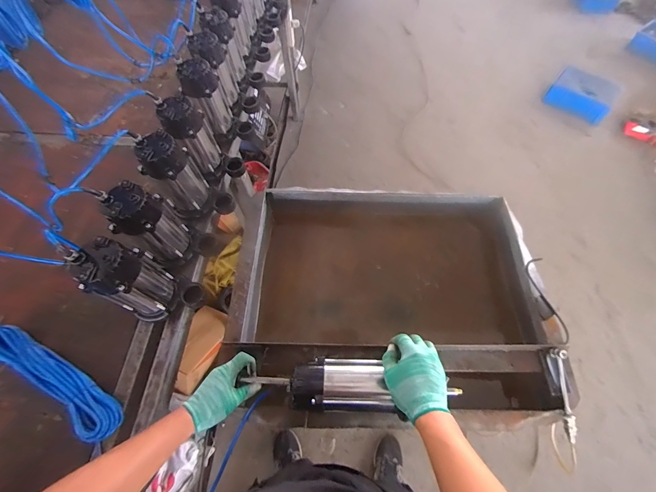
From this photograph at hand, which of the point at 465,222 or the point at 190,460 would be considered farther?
the point at 190,460

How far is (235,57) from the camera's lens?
3.297ft

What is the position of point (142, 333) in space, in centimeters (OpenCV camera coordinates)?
(-41.4, 19.6, 73.6)

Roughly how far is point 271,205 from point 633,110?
7.723ft

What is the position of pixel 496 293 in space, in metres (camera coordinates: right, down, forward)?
(0.472, 0.132, 0.867)

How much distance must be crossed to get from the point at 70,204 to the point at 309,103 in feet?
5.38

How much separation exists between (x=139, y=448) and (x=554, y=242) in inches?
75.78

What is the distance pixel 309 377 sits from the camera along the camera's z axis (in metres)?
0.61

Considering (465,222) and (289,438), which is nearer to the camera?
(465,222)

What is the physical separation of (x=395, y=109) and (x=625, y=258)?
156.0cm

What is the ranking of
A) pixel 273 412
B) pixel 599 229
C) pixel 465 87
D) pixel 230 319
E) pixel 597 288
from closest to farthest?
1. pixel 273 412
2. pixel 230 319
3. pixel 597 288
4. pixel 599 229
5. pixel 465 87

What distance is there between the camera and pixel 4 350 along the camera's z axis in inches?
27.04

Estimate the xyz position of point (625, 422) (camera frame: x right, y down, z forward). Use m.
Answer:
(1.174, 0.692, 1.222)

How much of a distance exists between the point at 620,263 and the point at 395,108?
5.109 feet

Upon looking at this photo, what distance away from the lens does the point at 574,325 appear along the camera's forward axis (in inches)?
55.18

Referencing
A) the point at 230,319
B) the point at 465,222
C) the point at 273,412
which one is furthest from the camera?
the point at 465,222

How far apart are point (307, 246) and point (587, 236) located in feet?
5.43

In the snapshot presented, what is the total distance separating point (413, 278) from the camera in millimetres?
981

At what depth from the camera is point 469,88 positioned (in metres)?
2.15

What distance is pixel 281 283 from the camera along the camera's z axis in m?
0.96

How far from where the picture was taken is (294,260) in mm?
977

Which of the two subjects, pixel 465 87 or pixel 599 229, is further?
pixel 465 87

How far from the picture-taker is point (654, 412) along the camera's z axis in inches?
49.09
